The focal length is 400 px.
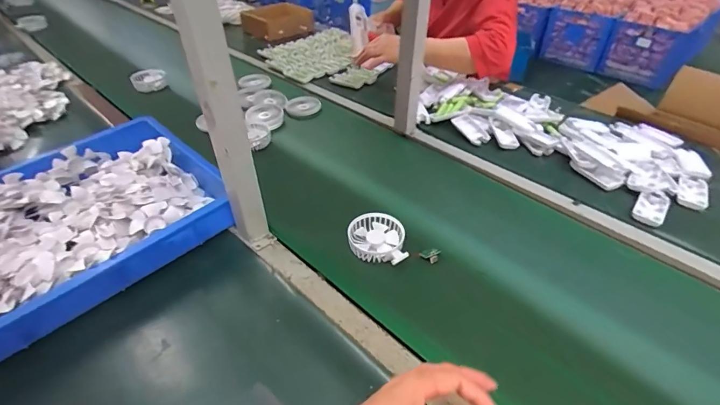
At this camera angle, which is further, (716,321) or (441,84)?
(441,84)

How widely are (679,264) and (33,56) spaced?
1.97 m

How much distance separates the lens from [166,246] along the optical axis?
60.3 cm

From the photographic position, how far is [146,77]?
1.19m

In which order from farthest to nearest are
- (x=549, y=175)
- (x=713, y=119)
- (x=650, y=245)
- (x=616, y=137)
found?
1. (x=713, y=119)
2. (x=616, y=137)
3. (x=549, y=175)
4. (x=650, y=245)

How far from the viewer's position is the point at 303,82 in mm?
1130

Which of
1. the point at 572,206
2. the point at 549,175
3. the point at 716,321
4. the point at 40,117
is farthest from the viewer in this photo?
the point at 40,117

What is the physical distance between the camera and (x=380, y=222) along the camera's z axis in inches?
26.42

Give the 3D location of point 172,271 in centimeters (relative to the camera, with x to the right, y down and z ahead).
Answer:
(-29.0, 10.6, 61.6)

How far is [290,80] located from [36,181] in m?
0.65

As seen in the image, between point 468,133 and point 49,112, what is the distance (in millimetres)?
1066

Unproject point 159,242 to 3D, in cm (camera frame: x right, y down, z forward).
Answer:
(-29.5, 5.8, 58.5)

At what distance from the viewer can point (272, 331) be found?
547 mm

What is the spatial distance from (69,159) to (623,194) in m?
1.07

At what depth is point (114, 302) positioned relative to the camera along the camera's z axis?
0.58m

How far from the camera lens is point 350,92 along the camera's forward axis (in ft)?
3.70

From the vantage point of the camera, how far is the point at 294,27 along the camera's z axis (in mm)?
1563

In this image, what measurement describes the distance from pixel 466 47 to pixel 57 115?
105.1 cm

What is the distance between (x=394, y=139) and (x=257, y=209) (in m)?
0.37

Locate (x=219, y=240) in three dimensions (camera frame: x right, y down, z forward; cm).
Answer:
(-23.7, 6.4, 67.2)

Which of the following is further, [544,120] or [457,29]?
[457,29]

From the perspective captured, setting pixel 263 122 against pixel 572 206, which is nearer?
pixel 572 206

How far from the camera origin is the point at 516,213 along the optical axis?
0.72 m
